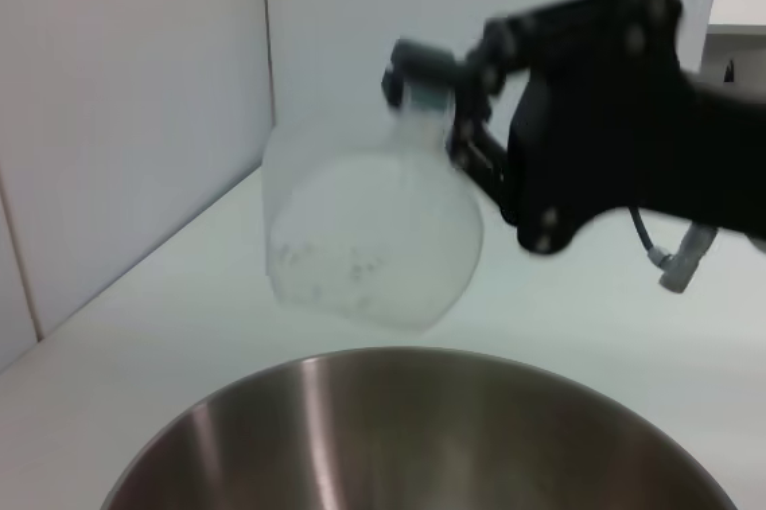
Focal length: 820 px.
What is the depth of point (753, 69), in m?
1.55
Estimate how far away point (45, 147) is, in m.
0.53
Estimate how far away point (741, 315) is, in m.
0.55
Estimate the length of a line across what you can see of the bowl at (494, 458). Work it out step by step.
Real size ≈ 19.8 cm
Opposite edges: (117, 484), (715, 484)
Apparent size = 715 − 117 = 598 px
